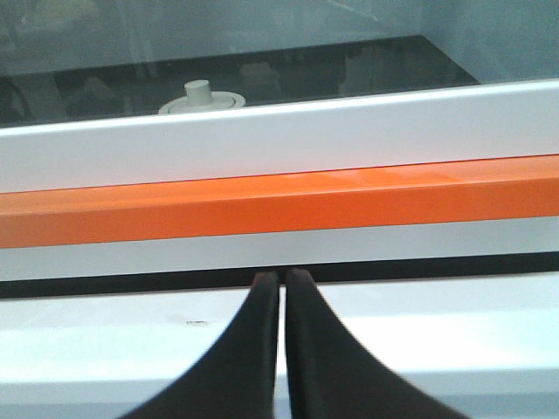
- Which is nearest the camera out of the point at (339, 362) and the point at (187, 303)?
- the point at (339, 362)
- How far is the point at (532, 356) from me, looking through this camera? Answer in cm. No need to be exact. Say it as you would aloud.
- twenty-two centimetres
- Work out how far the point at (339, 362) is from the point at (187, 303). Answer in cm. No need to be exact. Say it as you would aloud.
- twenty centimetres
